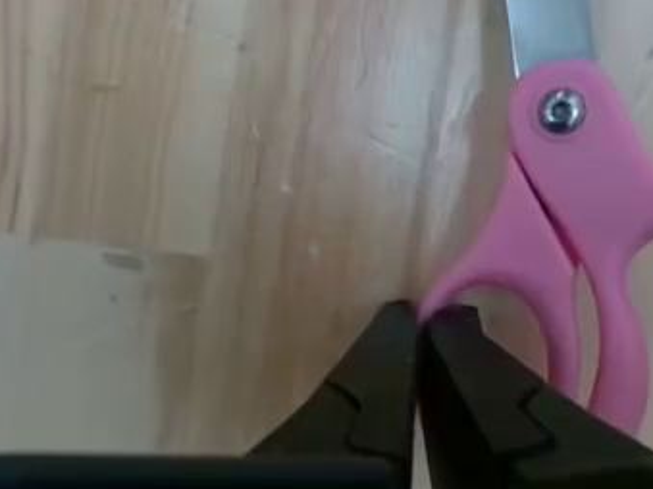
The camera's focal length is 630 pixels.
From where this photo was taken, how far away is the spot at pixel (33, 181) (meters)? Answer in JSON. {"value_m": 0.09}
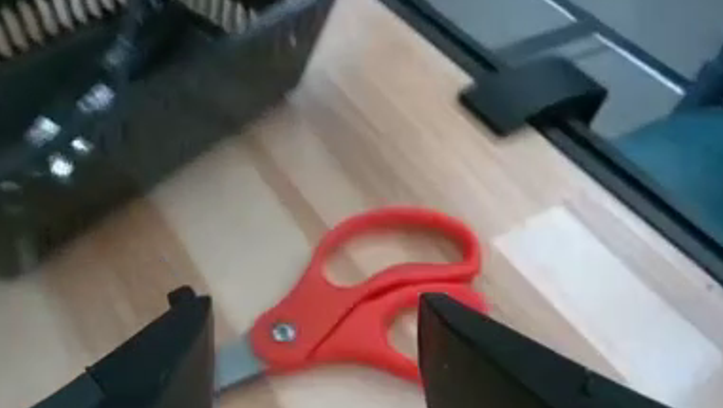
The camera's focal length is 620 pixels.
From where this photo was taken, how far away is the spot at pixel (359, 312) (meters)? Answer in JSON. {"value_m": 0.17}
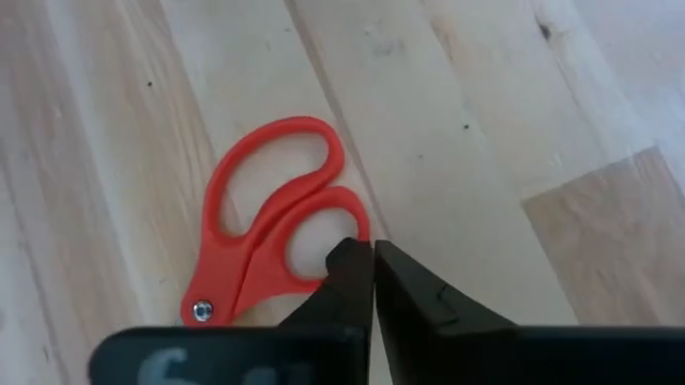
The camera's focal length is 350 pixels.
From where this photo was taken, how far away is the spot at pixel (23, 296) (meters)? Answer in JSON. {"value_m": 0.12}
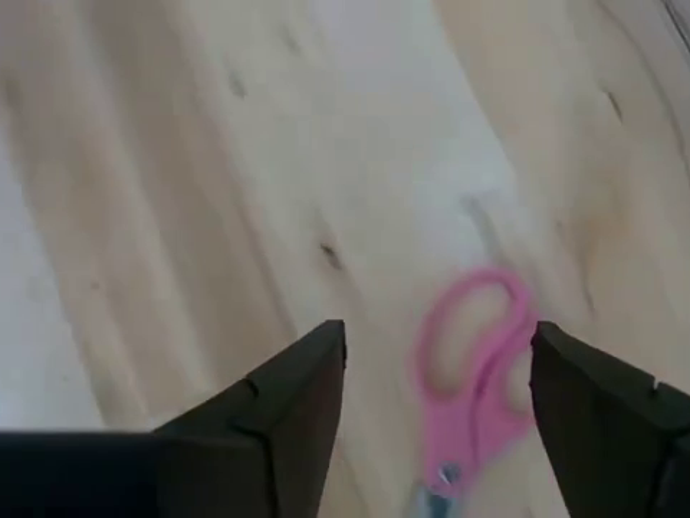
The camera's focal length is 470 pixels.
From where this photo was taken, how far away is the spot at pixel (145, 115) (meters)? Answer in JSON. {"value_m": 0.19}
